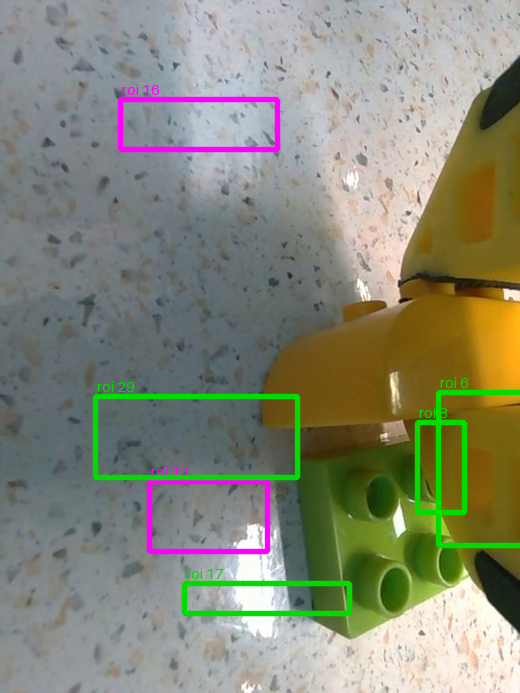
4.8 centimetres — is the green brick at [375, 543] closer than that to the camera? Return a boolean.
False
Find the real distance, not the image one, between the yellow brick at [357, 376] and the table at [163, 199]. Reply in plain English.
Estimated: 4.8 centimetres.
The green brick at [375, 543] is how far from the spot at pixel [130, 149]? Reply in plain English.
The distance is about 8.6 centimetres.
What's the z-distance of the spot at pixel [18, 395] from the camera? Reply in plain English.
Estimated at 6.5 centimetres.
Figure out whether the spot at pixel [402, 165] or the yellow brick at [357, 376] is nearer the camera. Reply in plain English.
The closer one is the yellow brick at [357, 376].
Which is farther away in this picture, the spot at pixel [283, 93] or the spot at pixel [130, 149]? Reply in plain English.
The farther one is the spot at pixel [283, 93].
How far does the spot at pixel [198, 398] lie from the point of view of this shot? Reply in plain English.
The camera is 8.0 centimetres from the spot at pixel [198, 398].
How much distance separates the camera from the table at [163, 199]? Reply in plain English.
About 8.3 centimetres from the camera.
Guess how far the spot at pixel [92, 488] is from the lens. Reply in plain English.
6.8 centimetres, roughly.
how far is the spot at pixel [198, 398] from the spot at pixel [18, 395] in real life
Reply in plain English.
That's roughly 2.9 centimetres.
